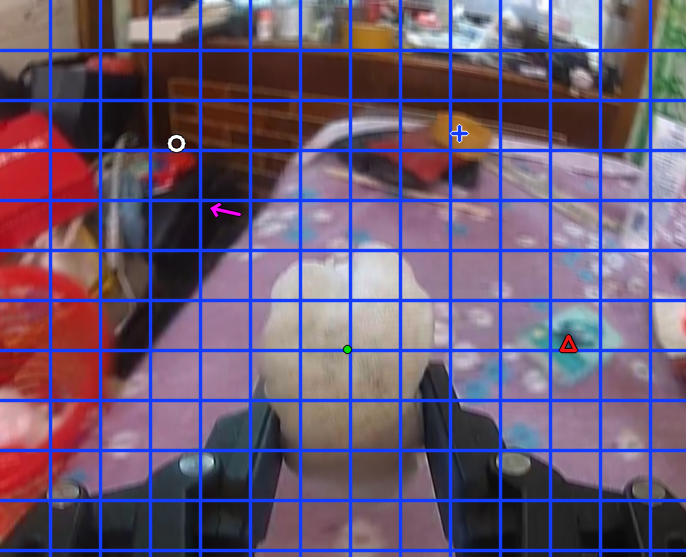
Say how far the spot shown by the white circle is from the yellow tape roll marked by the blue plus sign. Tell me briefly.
92.7 cm or so.
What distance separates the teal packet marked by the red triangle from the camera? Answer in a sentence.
Its depth is about 29.9 cm.
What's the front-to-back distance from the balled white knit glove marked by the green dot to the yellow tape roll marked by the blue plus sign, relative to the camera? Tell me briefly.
About 40.3 cm further away.
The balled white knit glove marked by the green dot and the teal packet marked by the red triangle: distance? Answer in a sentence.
It comes to 25.9 cm.
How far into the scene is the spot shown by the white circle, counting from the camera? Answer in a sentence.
It's roughly 117.7 cm from the lens.
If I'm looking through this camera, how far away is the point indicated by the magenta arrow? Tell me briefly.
Approximately 105.3 cm.
